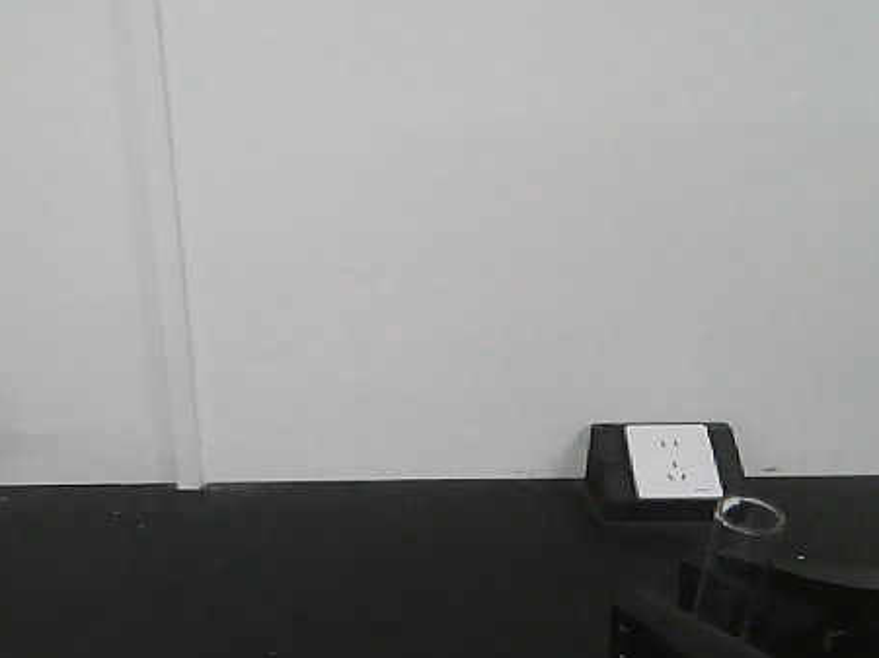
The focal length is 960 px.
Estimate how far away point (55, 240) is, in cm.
94.1
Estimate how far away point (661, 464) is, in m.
0.983
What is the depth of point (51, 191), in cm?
92.4
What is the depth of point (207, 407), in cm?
101.6
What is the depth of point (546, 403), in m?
1.019
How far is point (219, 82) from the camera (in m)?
0.878
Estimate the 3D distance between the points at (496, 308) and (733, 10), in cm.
34.2
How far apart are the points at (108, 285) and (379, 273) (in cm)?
27.0
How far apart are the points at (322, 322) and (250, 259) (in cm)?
9.6
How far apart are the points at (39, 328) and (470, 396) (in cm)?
45.1
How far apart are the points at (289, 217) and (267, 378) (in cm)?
17.3
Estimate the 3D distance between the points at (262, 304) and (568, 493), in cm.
38.3
